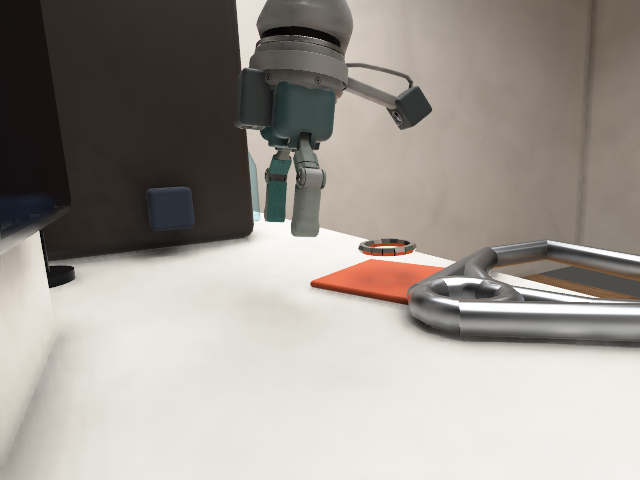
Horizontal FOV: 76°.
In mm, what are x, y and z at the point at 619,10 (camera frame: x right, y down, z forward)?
(2153, -1650, 2965)

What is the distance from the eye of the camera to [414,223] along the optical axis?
2683mm

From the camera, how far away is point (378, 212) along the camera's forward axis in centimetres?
255.2

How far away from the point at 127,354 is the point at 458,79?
2.868 m

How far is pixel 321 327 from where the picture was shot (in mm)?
257

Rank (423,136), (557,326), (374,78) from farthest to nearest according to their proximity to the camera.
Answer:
(423,136) → (374,78) → (557,326)

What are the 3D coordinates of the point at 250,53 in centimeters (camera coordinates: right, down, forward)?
(-35.3, -94.6, 209.3)

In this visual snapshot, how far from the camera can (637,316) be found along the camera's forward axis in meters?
0.209

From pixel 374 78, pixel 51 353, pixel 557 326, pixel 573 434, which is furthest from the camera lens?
pixel 374 78

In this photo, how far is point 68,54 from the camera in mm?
476

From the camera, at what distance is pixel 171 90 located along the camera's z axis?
20.76 inches

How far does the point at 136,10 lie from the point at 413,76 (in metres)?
2.297

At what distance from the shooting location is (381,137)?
2489mm

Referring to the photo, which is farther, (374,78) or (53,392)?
(374,78)

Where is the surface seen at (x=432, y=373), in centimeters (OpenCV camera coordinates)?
(5.3, 6.3, 19.4)

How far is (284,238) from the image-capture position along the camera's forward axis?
1.955 feet

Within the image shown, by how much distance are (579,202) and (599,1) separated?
150.3 centimetres

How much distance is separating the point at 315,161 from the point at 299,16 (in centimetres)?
9.1

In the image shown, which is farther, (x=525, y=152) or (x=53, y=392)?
(x=525, y=152)

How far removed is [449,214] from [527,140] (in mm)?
879

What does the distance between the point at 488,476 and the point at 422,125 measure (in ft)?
8.756

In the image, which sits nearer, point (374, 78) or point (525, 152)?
point (374, 78)

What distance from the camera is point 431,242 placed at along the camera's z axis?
276.5 centimetres
